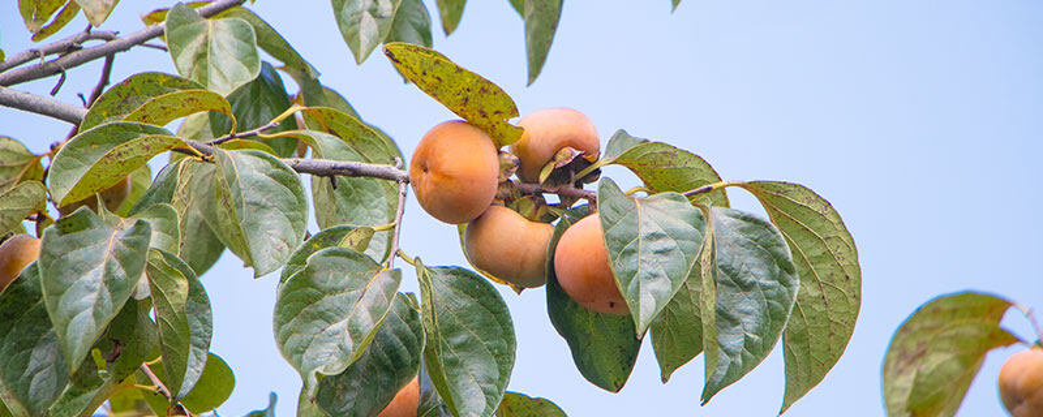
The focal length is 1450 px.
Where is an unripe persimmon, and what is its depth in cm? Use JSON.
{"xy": [455, 172], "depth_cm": 78.5}
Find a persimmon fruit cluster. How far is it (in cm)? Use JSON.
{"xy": [498, 226], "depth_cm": 80.5}
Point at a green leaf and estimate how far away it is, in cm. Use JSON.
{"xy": [747, 293], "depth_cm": 73.9}
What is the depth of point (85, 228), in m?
0.726
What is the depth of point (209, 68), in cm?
97.2
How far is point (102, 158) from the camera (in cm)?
76.8
